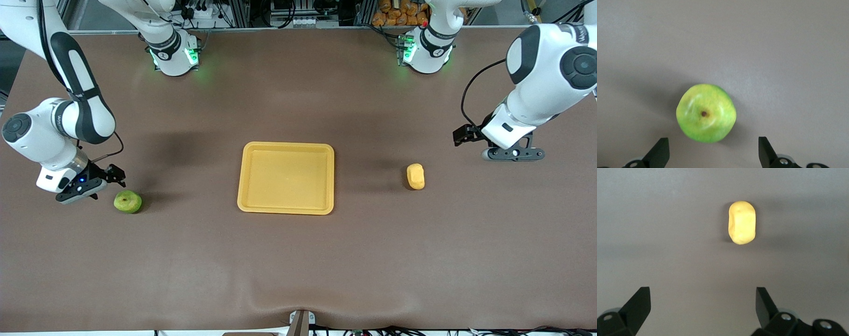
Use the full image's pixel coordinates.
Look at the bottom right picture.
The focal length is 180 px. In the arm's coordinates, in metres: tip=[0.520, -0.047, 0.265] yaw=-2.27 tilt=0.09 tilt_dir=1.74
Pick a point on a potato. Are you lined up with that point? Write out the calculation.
Potato: pixel (742, 222)
Where the gripper would land: (716, 239)
Gap right in the picture ≈ 0.055 m
Gap up in the picture ≈ 0.046 m
Picture right, in the arm's axes = (cos(yaw), sin(yaw)) = (cos(-2.27), sin(-2.27)) = (-0.644, -0.765)
Picture up, in the arm's axes = (-sin(yaw), cos(yaw)) = (0.765, -0.644)
Move = gap right · picture right + gap up · picture up = 0.055 · (-0.644, -0.765) + 0.046 · (0.765, -0.644) = (0.000, -0.072) m
Goal = tip + move = (0.520, -0.047) + (0.000, -0.072) = (0.520, -0.119) m
Distance to move = √(0.000² + (-0.072)²) = 0.072 m
Lined up (within 0.02 m)? 0.072 ≥ 0.02, so no
